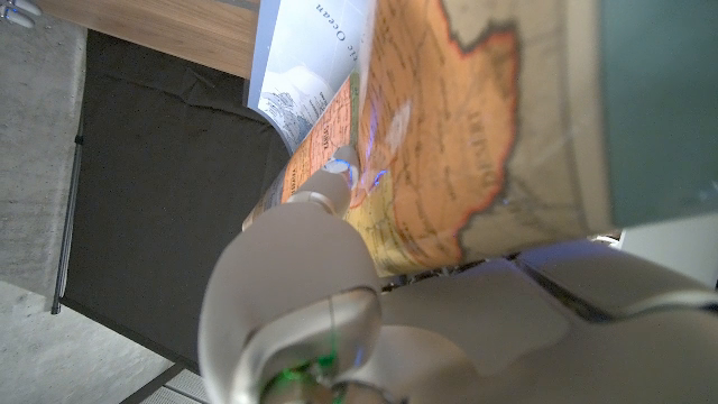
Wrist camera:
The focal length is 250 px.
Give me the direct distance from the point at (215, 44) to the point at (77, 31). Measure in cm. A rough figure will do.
69 centimeters
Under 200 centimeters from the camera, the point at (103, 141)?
yes
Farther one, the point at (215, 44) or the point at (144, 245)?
the point at (144, 245)
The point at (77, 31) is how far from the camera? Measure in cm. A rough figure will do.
79 centimeters
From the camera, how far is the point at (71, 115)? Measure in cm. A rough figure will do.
83 centimeters
